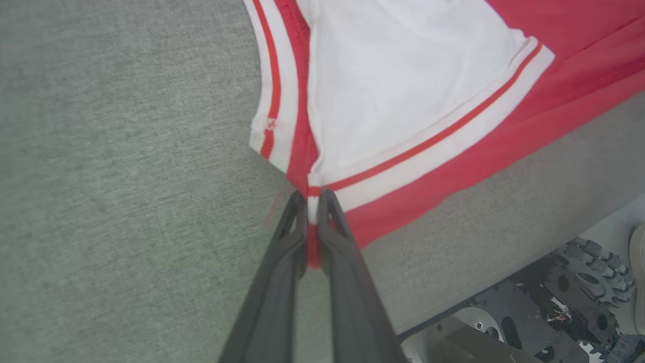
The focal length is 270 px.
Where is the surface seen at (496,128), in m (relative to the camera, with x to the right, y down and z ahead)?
(0.100, -0.030, 0.148)

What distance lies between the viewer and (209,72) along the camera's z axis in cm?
12.9

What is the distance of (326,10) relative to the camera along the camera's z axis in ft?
0.429

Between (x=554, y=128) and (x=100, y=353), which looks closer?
(x=100, y=353)

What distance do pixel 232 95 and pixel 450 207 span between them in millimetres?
132

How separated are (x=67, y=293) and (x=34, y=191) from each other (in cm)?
4.8

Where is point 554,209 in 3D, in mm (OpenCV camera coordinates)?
(150, 18, 165)

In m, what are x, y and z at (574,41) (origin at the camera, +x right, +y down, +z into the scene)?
(0.170, -0.094, 0.166)

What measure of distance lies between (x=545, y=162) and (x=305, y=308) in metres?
0.173

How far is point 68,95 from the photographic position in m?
0.118

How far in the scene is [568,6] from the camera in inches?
6.65

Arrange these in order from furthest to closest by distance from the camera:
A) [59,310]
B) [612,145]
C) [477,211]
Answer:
[612,145] > [477,211] > [59,310]

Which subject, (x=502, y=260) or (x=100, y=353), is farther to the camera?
(x=502, y=260)

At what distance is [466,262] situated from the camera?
152mm

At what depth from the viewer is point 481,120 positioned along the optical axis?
144 millimetres

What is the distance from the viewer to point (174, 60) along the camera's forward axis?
0.127m

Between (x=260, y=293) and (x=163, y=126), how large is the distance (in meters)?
0.099

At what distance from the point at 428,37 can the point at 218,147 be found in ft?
0.409

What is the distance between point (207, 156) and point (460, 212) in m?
0.140

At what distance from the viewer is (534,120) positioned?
157mm

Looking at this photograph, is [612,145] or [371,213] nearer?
[371,213]

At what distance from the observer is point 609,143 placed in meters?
0.177

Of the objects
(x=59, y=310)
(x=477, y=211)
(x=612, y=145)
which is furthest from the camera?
(x=612, y=145)
